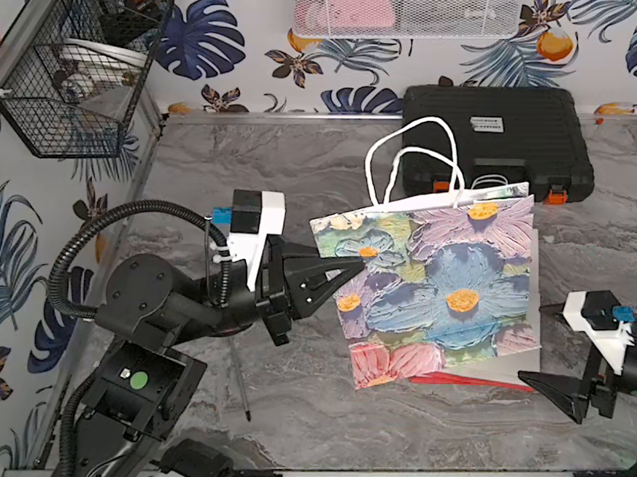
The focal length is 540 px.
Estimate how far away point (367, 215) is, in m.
0.506
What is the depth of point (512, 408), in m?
0.849
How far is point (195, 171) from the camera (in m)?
1.152
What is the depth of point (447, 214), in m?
0.503
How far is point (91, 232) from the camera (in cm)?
39.4
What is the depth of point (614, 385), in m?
0.581
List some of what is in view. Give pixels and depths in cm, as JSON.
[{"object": "black wire basket", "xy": [68, 79], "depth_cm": 85.0}, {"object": "pink triangle item", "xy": [360, 0], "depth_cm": 90.8}]
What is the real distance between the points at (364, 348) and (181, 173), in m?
0.694
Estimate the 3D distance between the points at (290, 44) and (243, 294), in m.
0.729
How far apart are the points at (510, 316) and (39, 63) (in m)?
0.752
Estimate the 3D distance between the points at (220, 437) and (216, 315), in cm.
41.5
